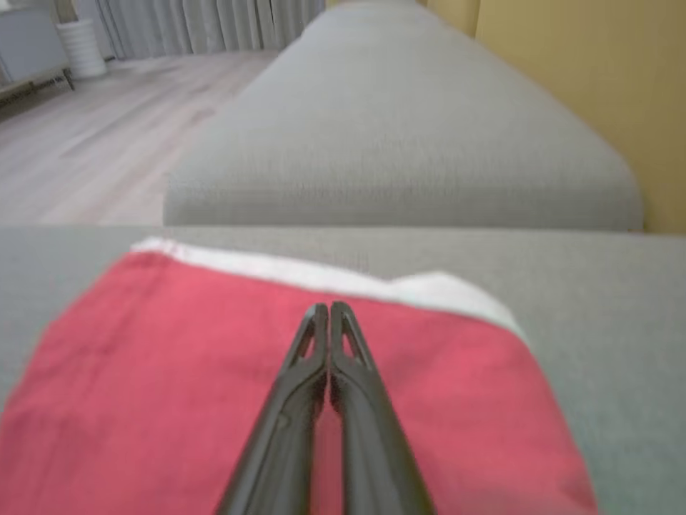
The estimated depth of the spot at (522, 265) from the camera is 0.201m.
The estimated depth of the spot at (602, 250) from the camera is 0.215m.
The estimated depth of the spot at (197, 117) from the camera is 1.706m.
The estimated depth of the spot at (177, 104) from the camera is 1.906m.
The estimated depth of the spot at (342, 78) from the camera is 0.591m.
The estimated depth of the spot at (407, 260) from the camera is 0.206m.
